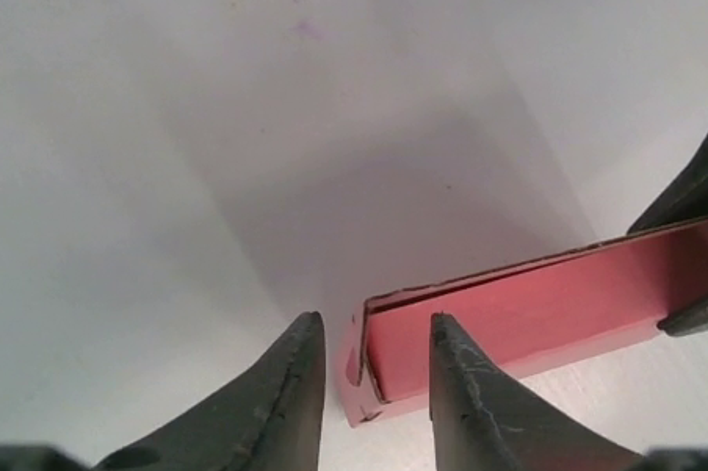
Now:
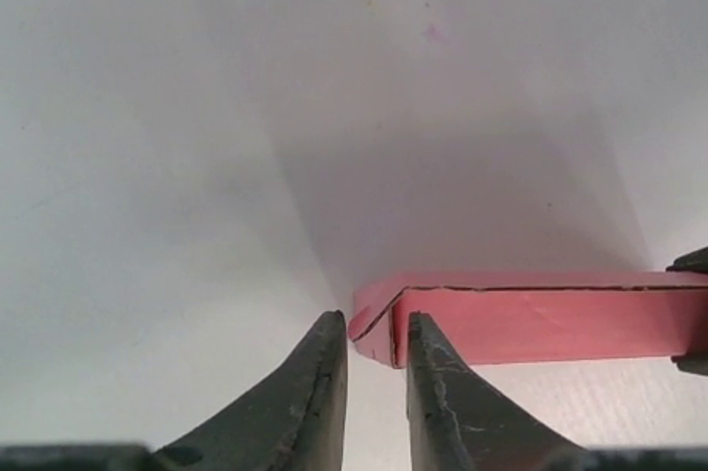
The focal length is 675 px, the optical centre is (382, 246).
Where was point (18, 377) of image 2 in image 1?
out of view
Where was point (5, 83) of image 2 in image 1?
out of view
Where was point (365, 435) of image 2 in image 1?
hidden
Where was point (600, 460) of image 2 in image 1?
on the gripper
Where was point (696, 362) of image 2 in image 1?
moved
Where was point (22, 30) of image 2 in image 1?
out of view
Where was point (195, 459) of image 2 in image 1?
on the gripper
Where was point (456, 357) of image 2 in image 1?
on the gripper
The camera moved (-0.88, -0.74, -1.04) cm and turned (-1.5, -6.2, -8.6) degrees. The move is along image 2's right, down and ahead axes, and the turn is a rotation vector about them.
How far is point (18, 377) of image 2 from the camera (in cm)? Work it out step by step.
Match in image 1: out of view, so can't triangulate
Depth: about 24.3 cm
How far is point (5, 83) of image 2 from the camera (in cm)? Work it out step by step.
Match in image 1: out of view, so can't triangulate
Depth: about 24.6 cm
